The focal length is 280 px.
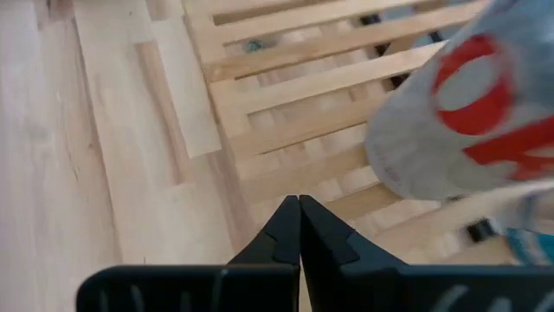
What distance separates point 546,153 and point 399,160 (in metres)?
0.060

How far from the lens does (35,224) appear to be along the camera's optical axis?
294mm

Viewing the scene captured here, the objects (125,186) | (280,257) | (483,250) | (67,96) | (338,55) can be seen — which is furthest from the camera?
(67,96)

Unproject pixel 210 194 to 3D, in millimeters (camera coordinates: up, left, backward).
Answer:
(-42, 74, -323)

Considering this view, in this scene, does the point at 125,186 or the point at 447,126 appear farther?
the point at 125,186

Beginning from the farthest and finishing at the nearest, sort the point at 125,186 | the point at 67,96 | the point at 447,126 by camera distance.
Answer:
the point at 67,96 → the point at 125,186 → the point at 447,126

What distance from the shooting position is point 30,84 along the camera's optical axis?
1.112ft

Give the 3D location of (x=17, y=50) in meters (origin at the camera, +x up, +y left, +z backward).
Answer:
(0.134, 0.323, -0.350)

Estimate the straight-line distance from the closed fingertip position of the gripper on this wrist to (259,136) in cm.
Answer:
7.2

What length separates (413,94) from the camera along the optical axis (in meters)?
0.133

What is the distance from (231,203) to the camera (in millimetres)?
322

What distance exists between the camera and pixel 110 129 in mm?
333

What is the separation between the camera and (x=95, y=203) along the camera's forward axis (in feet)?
1.007

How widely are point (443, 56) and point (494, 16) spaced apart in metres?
0.022

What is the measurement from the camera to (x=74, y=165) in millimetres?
317

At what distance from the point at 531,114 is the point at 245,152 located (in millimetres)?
128

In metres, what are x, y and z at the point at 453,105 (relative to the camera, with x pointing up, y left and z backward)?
(0.021, -0.072, -0.113)

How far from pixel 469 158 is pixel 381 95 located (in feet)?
0.272

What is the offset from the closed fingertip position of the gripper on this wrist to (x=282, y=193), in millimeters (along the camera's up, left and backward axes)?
(-2, 6, -53)

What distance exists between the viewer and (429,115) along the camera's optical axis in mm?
125

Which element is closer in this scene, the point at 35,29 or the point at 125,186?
the point at 125,186

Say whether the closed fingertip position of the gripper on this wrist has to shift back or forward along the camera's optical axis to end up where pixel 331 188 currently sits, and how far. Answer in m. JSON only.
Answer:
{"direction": "forward", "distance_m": 0.059}

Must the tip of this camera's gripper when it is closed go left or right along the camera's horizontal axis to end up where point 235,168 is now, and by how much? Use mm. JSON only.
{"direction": "left", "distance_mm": 33}

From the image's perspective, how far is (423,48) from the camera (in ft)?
0.665

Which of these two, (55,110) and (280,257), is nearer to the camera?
(280,257)

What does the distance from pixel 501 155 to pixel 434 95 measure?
34 millimetres

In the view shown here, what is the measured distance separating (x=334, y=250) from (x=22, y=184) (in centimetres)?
37.7
